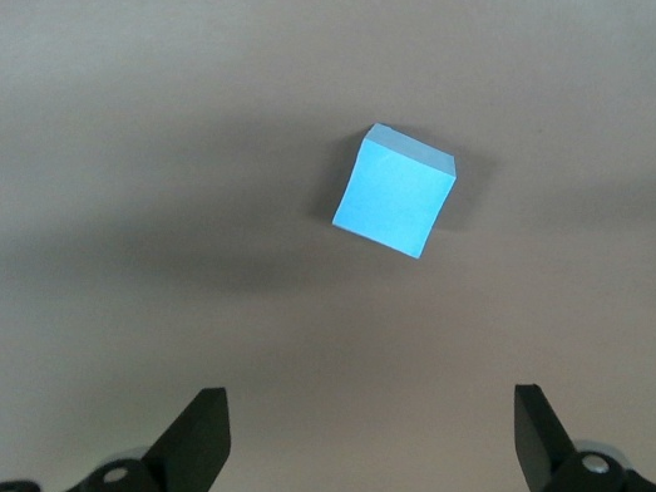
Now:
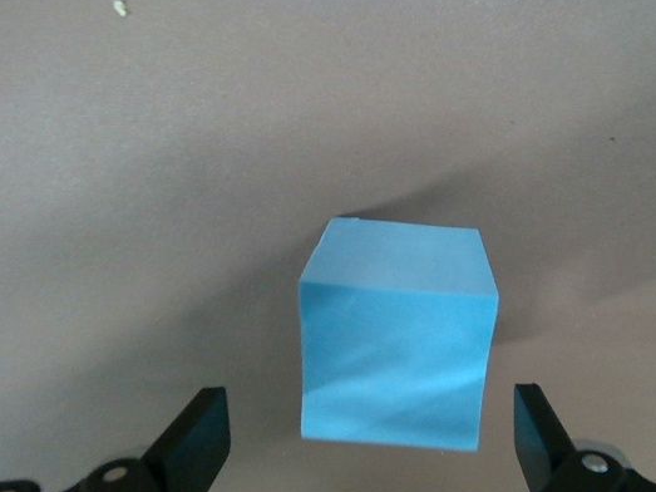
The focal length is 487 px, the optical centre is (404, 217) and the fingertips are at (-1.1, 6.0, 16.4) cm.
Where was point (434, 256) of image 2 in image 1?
[428, 155]
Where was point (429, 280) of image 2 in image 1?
[424, 161]
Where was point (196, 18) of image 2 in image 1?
out of view
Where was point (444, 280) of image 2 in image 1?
[432, 162]
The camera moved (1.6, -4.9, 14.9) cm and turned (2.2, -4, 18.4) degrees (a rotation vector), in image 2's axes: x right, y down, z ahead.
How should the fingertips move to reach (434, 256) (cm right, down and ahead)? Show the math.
Match in image 1: (428, 155)
Lens distortion: small
With the camera's turn undone = (428, 155) rotated by (-2.2, 4, -18.4) degrees = (444, 164)
Disparity in y = 164 - 256 = -92 px
Pixels from centre = 164 - 217 = -53 px
Depth = (focal length * move down - pixels from centre * move ahead) / disparity = (487 * (-4.9) - (-53) * 14.9) / (-92) = (-2386.3 - (-789.7)) / (-92) = -1596.6 / (-92) = 17.4 cm
Right of the camera = (x - centre x) * depth / focal length = (434 - 404) * 17.4 / 487 = 1.1 cm
Down from the camera = (y - centre y) * depth / focal length = (256 - 217) * 17.4 / 487 = 1.4 cm
Offset = (right, down, depth) - fingertips = (1.1, 1.4, 17.4) - (-1.1, 6.0, 16.4) = (2.2, -4.6, 1.0) cm
Between the fingers? no
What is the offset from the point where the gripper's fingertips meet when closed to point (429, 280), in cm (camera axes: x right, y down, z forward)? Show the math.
Match in image 1: (424, 161)
Lens distortion: small
With the camera's turn undone = (424, 161) rotated by (-2.2, 4, -18.4) degrees = (442, 171)
Disparity in y = 171 - 280 = -109 px
Pixels from centre = 171 - 217 = -46 px
Depth = (focal length * move down - pixels from centre * move ahead) / disparity = (487 * (-4.9) - (-46) * 14.9) / (-109) = (-2386.3 - (-685.4)) / (-109) = -1700.9 / (-109) = 15.6 cm
Right of the camera = (x - centre x) * depth / focal length = (429 - 404) * 15.6 / 487 = 0.8 cm
Down from the camera = (y - centre y) * depth / focal length = (280 - 217) * 15.6 / 487 = 2.0 cm
Offset = (right, down, depth) - fingertips = (0.8, 2.0, 15.6) - (-1.1, 6.0, 16.4) = (1.9, -4.0, -0.8) cm
Between the fingers? no
